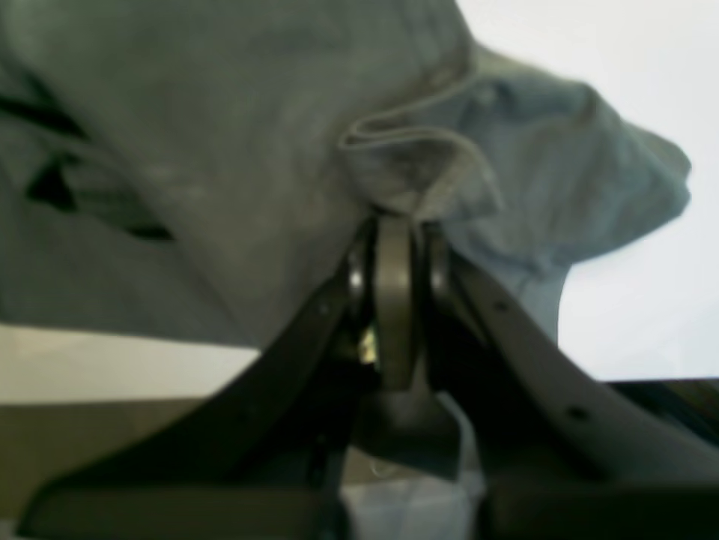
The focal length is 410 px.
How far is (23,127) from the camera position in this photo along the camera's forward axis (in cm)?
11.7

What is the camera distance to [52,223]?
0.130 metres

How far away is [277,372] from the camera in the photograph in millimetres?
69

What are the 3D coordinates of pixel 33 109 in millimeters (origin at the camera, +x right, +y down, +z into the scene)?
(-84, -42, 116)

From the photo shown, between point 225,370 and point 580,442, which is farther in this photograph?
point 225,370

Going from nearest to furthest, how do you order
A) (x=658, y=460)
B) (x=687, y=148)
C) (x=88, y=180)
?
(x=658, y=460)
(x=88, y=180)
(x=687, y=148)

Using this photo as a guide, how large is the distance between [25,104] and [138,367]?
91mm

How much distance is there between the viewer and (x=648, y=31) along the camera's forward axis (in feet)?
0.525

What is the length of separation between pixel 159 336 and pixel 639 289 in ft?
0.830

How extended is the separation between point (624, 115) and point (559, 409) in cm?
17.7

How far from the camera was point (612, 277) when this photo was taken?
0.722 ft

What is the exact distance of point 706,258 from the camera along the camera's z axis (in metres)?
0.235

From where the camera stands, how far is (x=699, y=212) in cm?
21.5

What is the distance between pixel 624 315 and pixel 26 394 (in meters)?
0.298

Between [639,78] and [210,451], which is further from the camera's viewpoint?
[639,78]

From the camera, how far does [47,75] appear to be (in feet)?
0.358

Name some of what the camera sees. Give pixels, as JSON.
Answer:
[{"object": "T-shirt", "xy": [171, 150]}]

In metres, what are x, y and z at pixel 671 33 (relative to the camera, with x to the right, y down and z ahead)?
(0.135, -0.103, 0.163)
